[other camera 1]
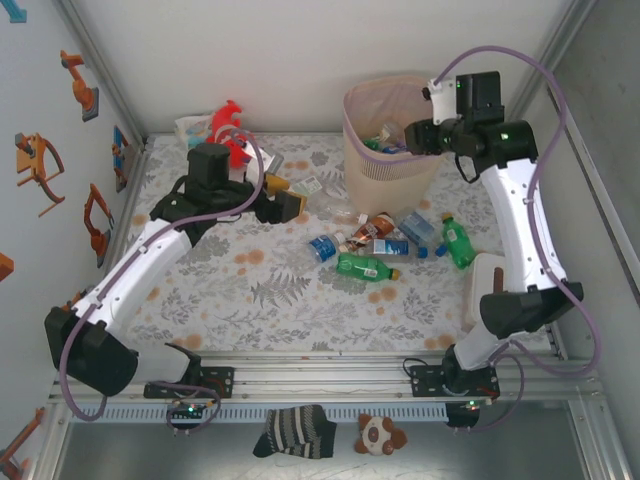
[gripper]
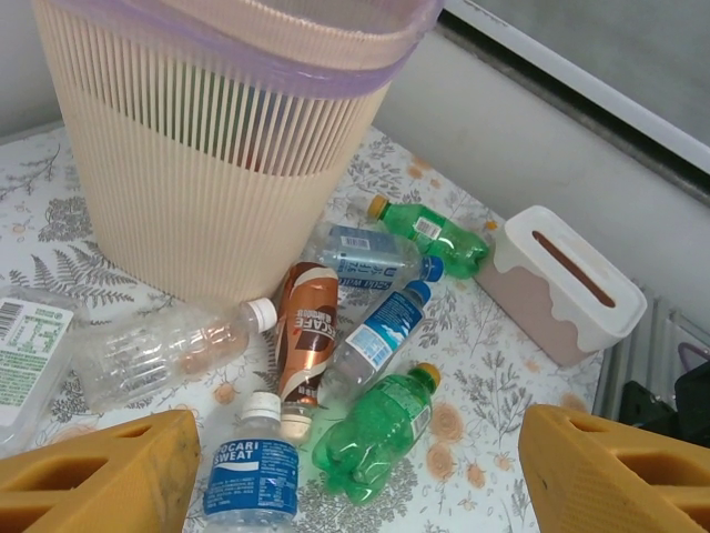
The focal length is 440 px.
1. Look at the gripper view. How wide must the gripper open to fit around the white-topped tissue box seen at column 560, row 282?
19.0 centimeters.
